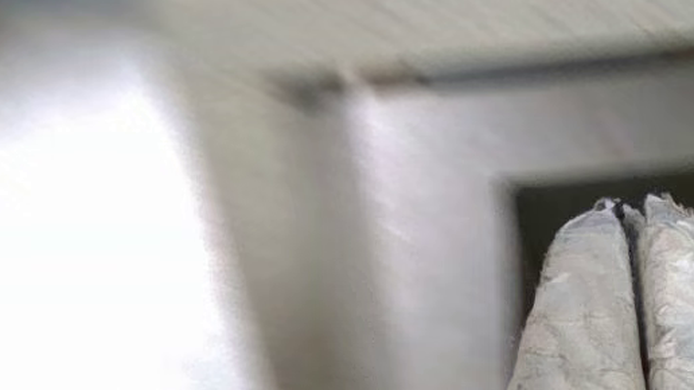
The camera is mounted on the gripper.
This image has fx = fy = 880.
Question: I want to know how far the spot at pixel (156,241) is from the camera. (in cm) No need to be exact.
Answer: About 183cm

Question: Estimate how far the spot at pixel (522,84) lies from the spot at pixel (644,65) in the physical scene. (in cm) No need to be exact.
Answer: About 32cm

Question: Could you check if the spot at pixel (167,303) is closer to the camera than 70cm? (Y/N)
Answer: N

